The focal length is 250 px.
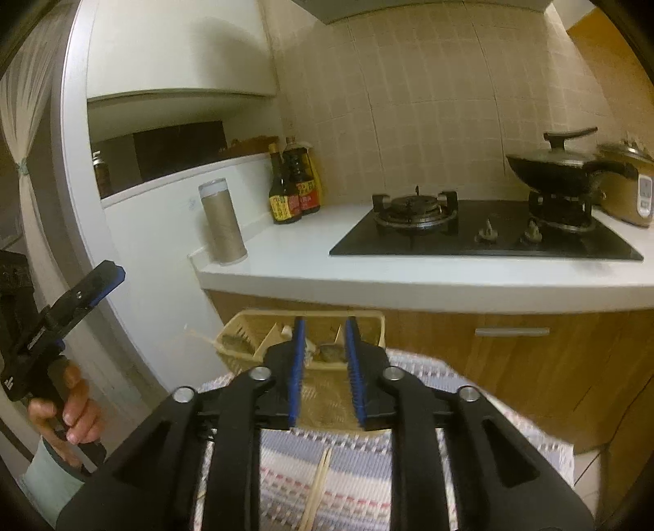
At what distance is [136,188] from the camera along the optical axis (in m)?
0.43

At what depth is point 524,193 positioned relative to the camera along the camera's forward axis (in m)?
0.65

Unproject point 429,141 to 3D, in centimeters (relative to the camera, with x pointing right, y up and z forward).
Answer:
(35.4, 42.5, 73.4)

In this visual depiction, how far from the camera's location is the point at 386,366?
0.08m

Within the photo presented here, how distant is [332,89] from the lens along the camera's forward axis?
77.4cm

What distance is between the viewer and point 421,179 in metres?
0.81

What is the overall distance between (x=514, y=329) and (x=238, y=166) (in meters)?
0.82

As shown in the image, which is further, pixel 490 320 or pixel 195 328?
pixel 195 328

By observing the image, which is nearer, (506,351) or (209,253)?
(506,351)

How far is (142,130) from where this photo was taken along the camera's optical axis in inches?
25.12

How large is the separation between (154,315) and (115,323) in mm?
104

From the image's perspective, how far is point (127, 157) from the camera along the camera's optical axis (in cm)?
115.4

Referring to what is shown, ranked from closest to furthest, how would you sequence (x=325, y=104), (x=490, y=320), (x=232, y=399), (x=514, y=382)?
(x=232, y=399), (x=490, y=320), (x=514, y=382), (x=325, y=104)

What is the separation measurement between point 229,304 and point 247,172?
0.43 meters

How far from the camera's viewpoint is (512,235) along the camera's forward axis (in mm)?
401

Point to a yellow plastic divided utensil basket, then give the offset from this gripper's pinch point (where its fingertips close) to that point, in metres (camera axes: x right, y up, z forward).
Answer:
[245, 327], offset (-0.106, -0.044, 0.182)

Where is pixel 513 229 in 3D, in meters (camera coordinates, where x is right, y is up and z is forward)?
(0.404, 0.079, 0.429)

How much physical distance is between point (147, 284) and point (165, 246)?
0.10m

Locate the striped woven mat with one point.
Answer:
(425,368)
